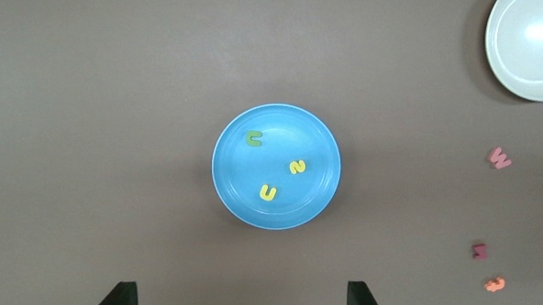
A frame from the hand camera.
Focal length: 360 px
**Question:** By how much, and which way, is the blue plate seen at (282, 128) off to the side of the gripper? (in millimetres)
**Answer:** 34 millimetres right

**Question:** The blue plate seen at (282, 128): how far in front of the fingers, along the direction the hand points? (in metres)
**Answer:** approximately 0.397 metres

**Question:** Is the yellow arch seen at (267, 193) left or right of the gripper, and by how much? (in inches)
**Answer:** 0.5 inches right

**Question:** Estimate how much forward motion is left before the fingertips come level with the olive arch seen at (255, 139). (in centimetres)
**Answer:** approximately 39.7 centimetres

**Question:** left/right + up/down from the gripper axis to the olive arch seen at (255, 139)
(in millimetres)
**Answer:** 7 millimetres left and 52 millimetres up

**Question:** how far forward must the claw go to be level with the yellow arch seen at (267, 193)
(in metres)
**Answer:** approximately 0.403 metres

